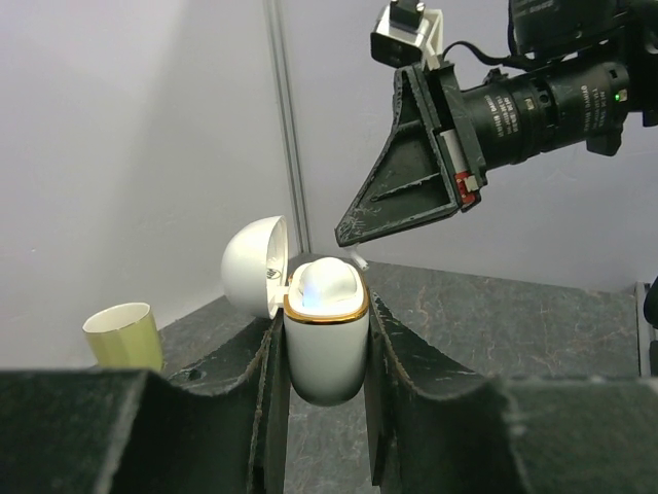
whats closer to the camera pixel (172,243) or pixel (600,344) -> pixel (600,344)
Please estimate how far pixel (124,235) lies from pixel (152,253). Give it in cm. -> 6.3 cm
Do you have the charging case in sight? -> yes
